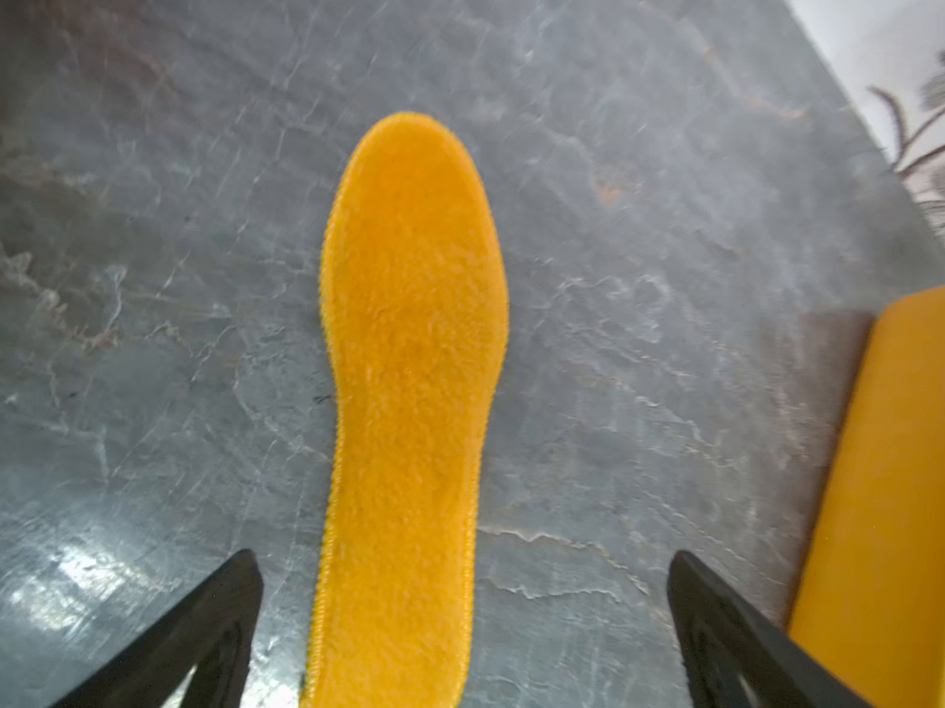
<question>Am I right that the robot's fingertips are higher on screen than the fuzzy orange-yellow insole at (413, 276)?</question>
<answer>No.</answer>
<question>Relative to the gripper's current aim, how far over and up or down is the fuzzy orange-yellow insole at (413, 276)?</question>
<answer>Move the gripper 2.2 cm left and 4.0 cm up.</answer>
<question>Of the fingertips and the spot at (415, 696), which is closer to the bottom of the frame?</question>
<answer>The spot at (415, 696) is nearer the bottom of the frame than the fingertips.</answer>
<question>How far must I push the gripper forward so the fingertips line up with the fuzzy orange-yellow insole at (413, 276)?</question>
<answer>I'd say 9.4 cm.</answer>
